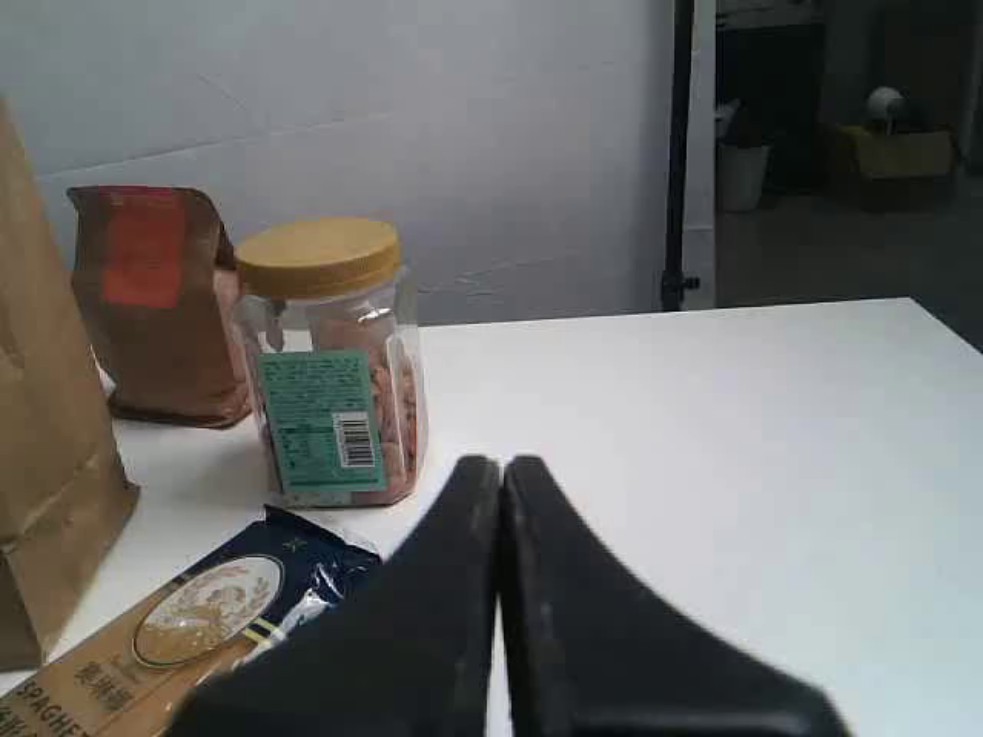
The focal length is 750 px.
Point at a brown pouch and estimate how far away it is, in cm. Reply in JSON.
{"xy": [155, 300], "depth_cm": 55.7}
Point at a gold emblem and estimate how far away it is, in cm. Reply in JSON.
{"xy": [208, 616], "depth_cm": 36.3}
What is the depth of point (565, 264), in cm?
97.0
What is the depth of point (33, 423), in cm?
37.9
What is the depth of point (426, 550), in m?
0.086
